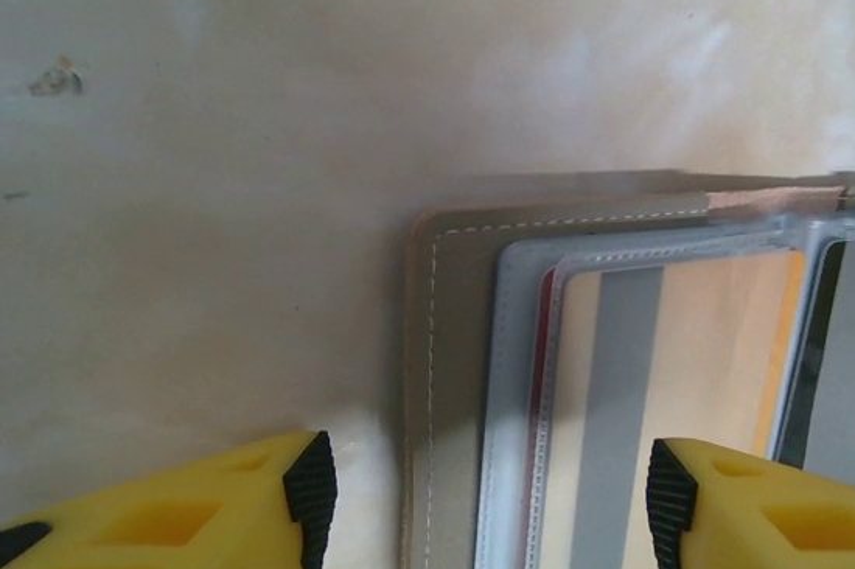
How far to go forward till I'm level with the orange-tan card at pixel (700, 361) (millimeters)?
approximately 26mm

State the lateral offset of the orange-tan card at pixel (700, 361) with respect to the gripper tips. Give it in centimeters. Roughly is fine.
right 4cm

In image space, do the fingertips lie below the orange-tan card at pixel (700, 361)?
yes

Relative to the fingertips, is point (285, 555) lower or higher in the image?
lower

